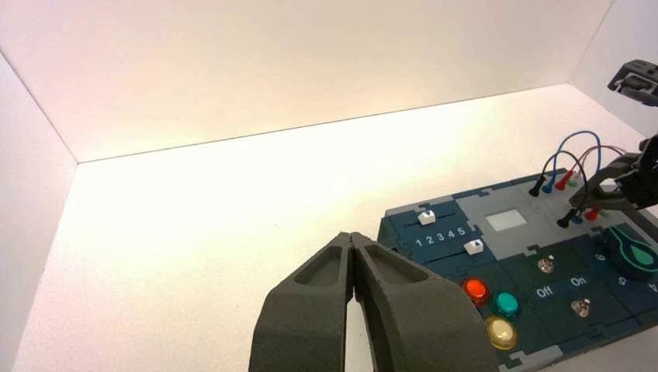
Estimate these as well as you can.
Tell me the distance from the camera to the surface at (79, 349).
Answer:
about 40.7 cm
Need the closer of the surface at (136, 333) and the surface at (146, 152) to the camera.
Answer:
the surface at (136, 333)
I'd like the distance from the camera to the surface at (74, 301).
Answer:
about 44.7 cm
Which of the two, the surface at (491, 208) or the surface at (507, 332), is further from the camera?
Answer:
the surface at (491, 208)
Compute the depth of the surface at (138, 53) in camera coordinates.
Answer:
about 52.4 cm
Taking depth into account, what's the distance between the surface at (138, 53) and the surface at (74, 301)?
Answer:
about 37.6 cm
